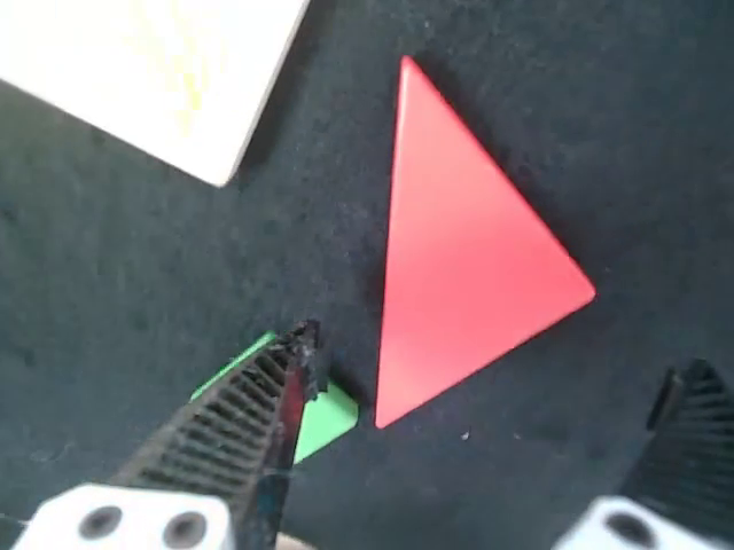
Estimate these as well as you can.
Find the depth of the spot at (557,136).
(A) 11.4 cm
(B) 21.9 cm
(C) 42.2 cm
A
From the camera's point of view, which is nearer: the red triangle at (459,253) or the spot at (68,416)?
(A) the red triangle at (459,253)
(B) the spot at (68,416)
A
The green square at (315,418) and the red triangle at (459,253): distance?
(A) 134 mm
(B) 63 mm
B
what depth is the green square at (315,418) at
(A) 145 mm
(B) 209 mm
A
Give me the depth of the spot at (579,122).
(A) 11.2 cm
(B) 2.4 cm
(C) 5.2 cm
A
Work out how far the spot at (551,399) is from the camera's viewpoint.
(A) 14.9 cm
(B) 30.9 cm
A
